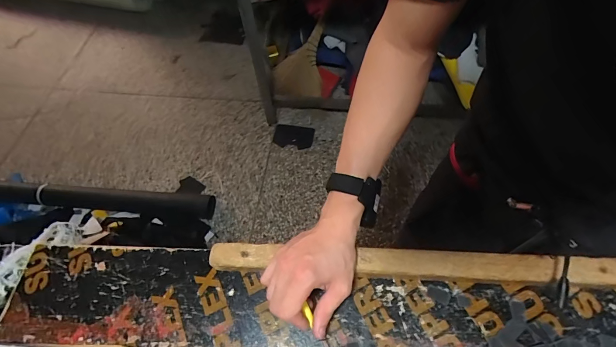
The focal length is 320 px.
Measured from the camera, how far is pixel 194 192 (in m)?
1.53

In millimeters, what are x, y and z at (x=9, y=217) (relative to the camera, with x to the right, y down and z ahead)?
(-1364, 201, 1476)

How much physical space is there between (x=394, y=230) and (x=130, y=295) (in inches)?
47.19

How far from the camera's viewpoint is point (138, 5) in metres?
2.20

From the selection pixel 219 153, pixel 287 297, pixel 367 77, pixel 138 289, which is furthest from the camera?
pixel 219 153

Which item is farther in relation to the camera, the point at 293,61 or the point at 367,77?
the point at 293,61

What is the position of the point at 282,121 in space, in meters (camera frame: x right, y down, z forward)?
(-0.139, -0.287, 1.789)

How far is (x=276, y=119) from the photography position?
179.8 centimetres

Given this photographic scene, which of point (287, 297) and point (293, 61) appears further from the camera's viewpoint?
point (293, 61)

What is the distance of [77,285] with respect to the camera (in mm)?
471

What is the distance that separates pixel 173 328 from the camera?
43.6cm

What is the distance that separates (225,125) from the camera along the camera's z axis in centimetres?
176.5

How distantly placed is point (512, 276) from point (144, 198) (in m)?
1.48

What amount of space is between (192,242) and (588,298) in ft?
4.32

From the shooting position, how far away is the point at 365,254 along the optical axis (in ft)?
1.43

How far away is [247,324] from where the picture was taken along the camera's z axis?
0.43 metres

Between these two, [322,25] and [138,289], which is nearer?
[138,289]

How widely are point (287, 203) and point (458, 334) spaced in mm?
1159

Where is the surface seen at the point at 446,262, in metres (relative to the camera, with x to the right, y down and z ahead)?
(0.183, 0.118, 0.425)

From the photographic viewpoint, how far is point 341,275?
0.38 metres

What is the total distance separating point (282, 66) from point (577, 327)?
1612 millimetres

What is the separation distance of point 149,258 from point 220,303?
13.3 cm

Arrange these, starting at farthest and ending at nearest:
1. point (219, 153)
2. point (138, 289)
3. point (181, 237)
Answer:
point (219, 153), point (181, 237), point (138, 289)
